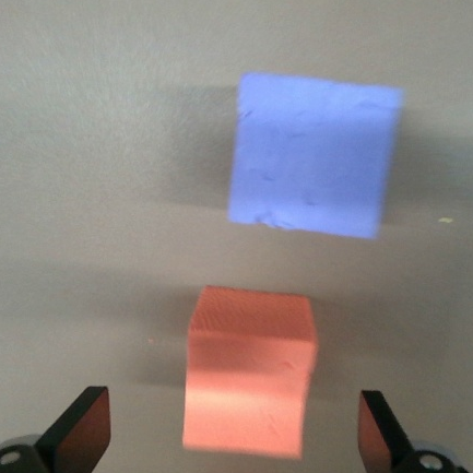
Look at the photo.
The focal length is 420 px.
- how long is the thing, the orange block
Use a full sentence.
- The estimate for the length of the orange block is 3.3 inches.
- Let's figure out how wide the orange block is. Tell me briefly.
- The breadth of the orange block is about 2.3 inches.
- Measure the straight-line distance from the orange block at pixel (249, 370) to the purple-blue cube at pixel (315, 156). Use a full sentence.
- The actual distance between the orange block and the purple-blue cube is close to 3.9 inches.
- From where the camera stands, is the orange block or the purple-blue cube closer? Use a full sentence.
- Of the purple-blue cube and the orange block, the one nearer the lens is the purple-blue cube.
